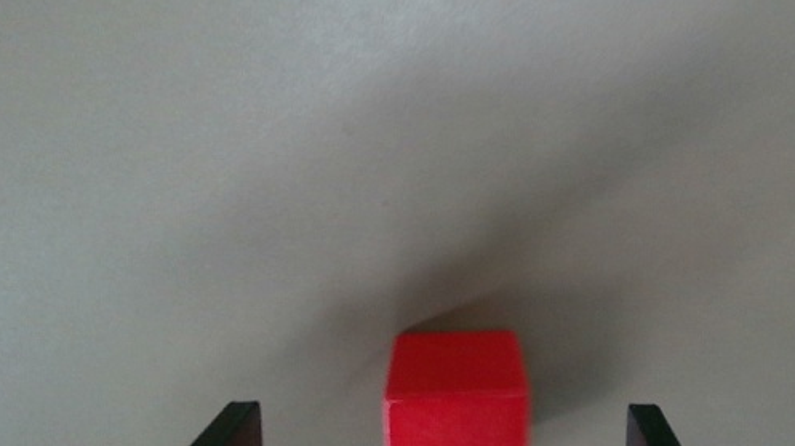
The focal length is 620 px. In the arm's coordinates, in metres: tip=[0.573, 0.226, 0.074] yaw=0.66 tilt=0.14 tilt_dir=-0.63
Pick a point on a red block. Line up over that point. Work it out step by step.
Red block: at (456, 397)
Spot straight below the gripper: (450, 298)
Error right in the picture ≈ 0.001 m
Error up in the picture ≈ -0.015 m
Picture right, in the arm's axes = (cos(yaw), sin(yaw)) = (cos(0.66), sin(0.66)) = (0.790, 0.613)
Picture up, in the arm's axes = (-sin(yaw), cos(yaw)) = (-0.613, 0.790)
Move = error right × picture right + error up × picture up = 0.001 × (0.790, 0.613) + (-0.015) × (-0.613, 0.790) = (0.010, -0.011) m
Goal = tip + move = (0.573, 0.226) + (0.010, -0.011) = (0.583, 0.215) m
Distance to move = √(0.010² + (-0.011)²) = 0.015 m
Lined up to begin with (within 0.02 m)? 0.015 < 0.02, so yes
